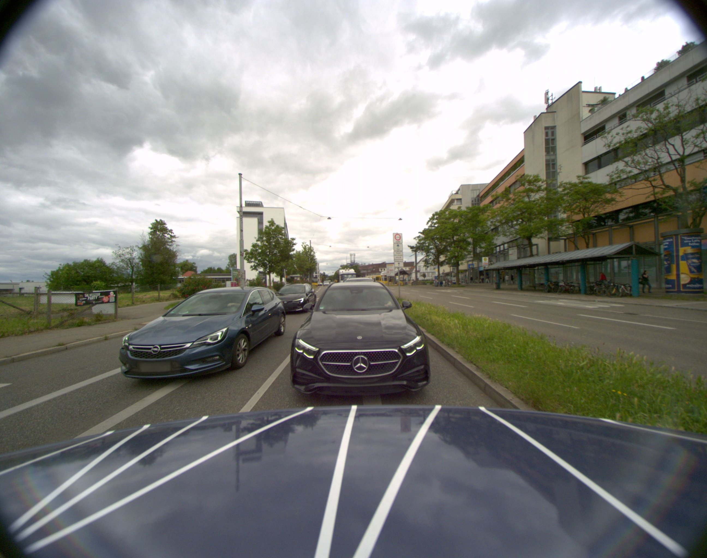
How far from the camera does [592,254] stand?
719 inches

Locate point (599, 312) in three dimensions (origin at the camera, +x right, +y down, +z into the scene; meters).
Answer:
(12.60, 1.56, 12.76)

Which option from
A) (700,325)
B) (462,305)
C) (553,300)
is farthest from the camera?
(553,300)

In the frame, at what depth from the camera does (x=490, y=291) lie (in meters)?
27.1

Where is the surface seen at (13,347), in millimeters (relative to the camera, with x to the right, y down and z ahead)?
(-9106, 1763, 6624)

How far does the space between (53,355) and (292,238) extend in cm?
2504

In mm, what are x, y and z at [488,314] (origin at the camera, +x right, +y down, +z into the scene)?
(6173, 1526, 11462)

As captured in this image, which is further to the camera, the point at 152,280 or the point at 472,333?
the point at 152,280

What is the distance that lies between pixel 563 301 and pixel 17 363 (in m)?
25.3

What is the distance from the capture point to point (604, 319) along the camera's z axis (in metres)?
10.5

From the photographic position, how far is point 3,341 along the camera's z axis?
6.93m

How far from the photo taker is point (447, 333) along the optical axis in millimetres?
5738

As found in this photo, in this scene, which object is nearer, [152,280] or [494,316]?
[494,316]

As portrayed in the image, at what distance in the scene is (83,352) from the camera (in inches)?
253

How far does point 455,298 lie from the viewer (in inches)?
817

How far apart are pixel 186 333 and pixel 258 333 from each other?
1.38 m

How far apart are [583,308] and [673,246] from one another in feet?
23.8

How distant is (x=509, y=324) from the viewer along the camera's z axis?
353 inches

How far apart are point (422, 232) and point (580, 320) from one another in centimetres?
3588

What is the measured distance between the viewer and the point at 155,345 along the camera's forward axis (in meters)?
3.76

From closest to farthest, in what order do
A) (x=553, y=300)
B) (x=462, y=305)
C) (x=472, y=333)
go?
(x=472, y=333), (x=462, y=305), (x=553, y=300)

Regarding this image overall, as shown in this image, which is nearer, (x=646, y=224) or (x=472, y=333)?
(x=472, y=333)

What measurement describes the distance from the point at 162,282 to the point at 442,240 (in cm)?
5299
